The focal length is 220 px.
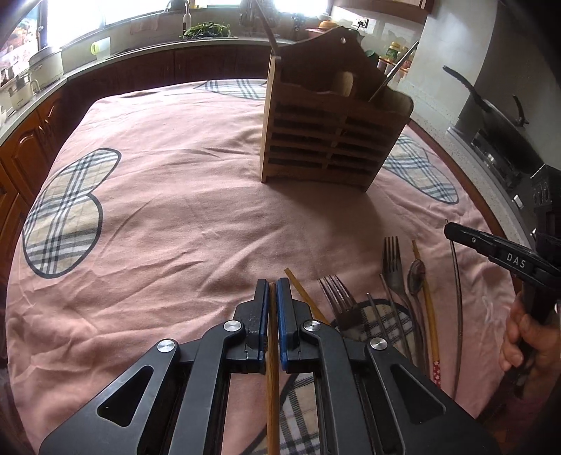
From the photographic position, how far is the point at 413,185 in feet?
0.968

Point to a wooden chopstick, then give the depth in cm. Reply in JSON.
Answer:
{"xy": [273, 371], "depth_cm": 10.8}

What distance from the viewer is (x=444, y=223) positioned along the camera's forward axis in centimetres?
25.2

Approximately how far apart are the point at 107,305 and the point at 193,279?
83mm

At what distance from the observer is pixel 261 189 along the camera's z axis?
0.766ft

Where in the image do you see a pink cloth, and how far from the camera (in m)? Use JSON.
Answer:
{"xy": [175, 210], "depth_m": 0.199}

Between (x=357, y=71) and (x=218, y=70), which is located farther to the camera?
(x=218, y=70)

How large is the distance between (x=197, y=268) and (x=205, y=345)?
0.108m

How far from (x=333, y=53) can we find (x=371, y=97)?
6.9 centimetres

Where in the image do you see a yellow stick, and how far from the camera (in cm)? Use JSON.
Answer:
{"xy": [427, 307], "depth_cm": 17.4}

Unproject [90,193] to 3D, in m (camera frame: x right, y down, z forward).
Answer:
(-0.221, -0.045, 0.196)

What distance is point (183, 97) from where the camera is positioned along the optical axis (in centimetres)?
36.4

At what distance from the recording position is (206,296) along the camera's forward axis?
0.157 metres

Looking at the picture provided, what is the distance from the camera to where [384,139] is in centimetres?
19.7

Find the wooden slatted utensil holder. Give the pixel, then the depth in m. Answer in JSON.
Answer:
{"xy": [332, 140], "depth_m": 0.201}

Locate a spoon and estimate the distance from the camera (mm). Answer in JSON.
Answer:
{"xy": [416, 275], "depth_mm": 178}

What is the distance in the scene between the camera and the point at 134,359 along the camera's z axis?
116 millimetres

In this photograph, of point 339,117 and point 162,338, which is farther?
point 339,117

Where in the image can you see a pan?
(498, 116)

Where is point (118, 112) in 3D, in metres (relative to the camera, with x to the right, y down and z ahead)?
(-0.316, -0.245, 0.318)

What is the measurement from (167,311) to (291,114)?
0.196m

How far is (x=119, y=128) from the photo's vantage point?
280mm

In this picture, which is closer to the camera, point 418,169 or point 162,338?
point 162,338
